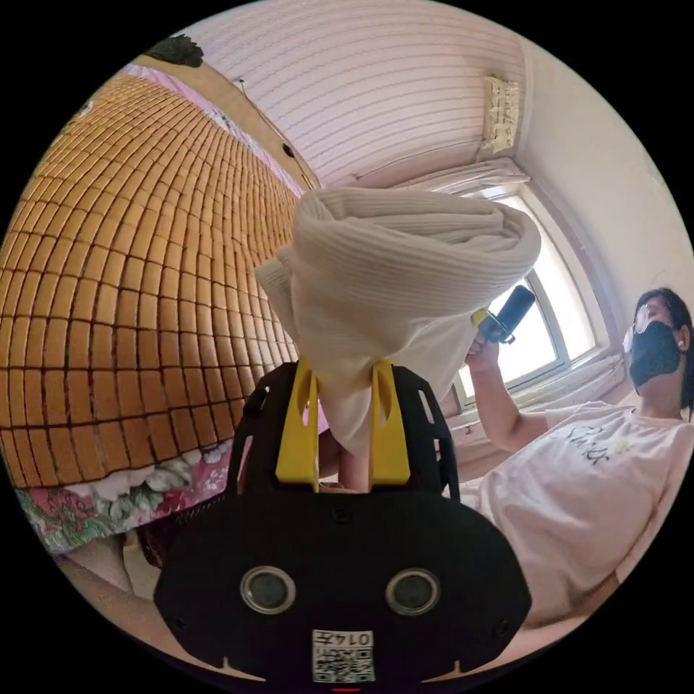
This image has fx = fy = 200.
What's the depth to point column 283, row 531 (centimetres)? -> 4.0 centimetres
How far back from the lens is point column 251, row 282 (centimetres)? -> 32.1 centimetres
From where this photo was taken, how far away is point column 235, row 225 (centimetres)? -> 32.3 centimetres
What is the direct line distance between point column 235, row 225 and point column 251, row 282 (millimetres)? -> 146 millimetres
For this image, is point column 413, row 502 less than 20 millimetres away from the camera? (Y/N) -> N
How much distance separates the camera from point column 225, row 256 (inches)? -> 10.8 inches
